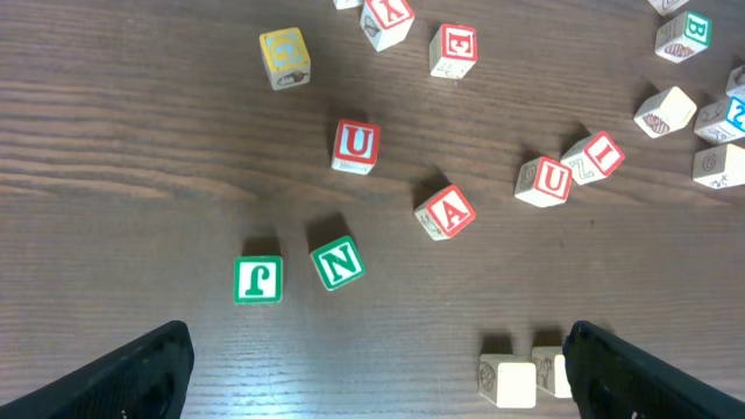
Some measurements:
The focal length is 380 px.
> How far ahead of the fingertips, along the approach axis, is the yellow cubes at [510, 382]?
11.7 cm in the pointing direction.
> To grab the yellow cubes at [510, 382], do I steer left or right?
Right, judging by the image.
